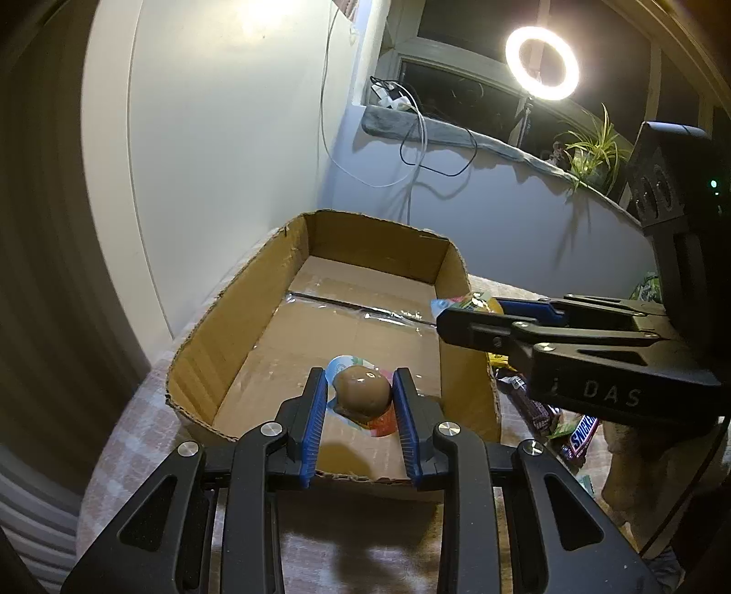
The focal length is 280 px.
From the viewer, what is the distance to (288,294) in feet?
0.89

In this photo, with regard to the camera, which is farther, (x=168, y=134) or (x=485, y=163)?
(x=485, y=163)

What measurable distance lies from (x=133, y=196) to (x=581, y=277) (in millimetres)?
1060

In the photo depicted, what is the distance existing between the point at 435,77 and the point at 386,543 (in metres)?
1.58

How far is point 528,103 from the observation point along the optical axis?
0.59m

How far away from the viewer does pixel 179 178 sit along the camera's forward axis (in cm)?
17.3

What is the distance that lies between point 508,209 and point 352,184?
43.3cm

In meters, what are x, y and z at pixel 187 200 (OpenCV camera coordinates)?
(-0.145, -0.088, 0.193)

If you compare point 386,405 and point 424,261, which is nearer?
point 386,405

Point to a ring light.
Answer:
(541, 63)

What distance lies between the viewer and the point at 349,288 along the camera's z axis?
0.963 ft

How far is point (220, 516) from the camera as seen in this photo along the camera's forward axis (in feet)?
0.37

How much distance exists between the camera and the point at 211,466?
6.3 cm

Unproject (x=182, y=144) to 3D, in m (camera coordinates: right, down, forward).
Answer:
(-0.137, -0.124, 0.160)

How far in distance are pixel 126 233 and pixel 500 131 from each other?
154.4 cm

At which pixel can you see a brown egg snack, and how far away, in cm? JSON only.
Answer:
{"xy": [362, 394], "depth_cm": 11.0}

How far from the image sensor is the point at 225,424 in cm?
15.7

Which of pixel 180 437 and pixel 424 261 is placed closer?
pixel 180 437

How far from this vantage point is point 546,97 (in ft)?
1.81

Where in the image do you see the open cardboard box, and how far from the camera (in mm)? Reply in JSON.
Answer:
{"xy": [219, 315], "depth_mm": 164}

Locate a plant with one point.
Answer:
(589, 151)
